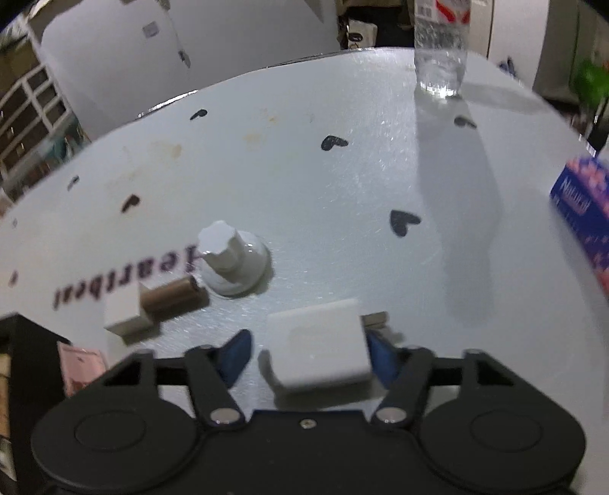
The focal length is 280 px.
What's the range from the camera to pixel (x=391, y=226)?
approx. 20.2 centimetres
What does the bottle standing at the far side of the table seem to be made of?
Clear plastic
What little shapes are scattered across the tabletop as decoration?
Small dark hearts are dotted across the tabletop.
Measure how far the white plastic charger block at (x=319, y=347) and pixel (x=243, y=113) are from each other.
approx. 31.9 centimetres
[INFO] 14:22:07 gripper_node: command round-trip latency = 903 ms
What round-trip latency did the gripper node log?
903 ms
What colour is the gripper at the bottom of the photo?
Black
